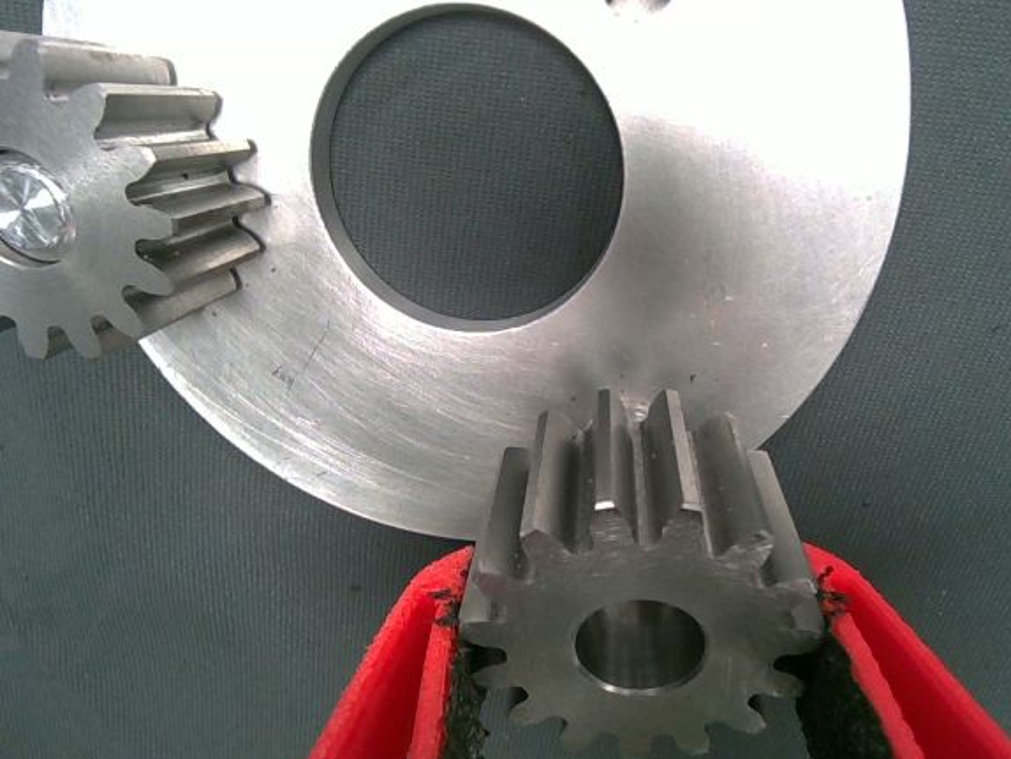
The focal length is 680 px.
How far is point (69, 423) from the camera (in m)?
0.137
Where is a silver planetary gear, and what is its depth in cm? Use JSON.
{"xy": [640, 585], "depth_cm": 7.4}
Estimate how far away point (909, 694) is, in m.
0.068
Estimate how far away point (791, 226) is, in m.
0.110
